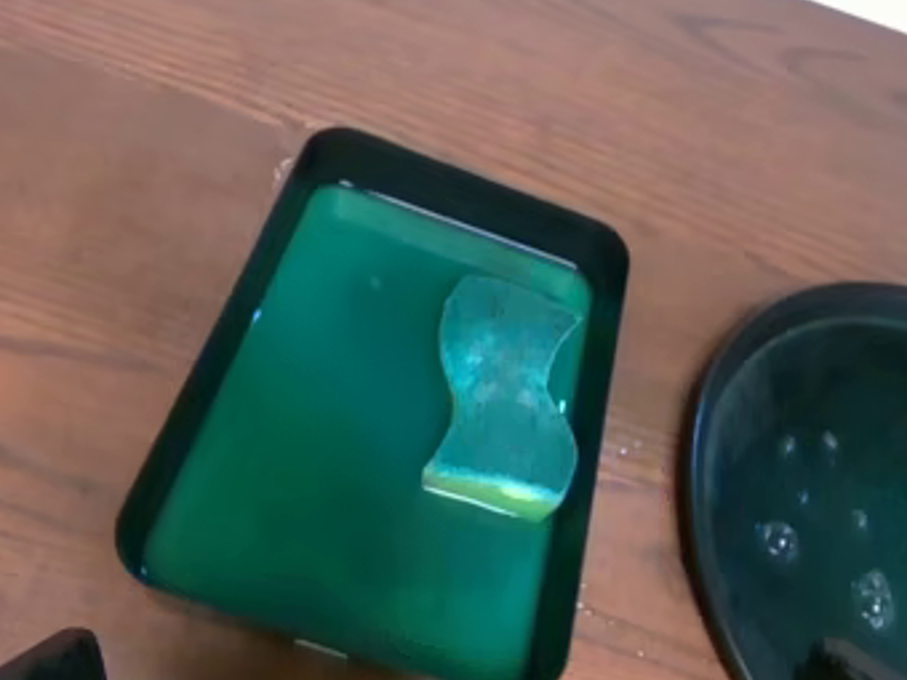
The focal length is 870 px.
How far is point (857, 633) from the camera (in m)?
0.432
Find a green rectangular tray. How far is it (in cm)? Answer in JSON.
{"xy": [289, 529], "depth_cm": 38.4}
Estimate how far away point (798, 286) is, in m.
0.560
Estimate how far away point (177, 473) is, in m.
0.383
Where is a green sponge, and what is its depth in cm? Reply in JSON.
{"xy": [502, 465], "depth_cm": 39.7}
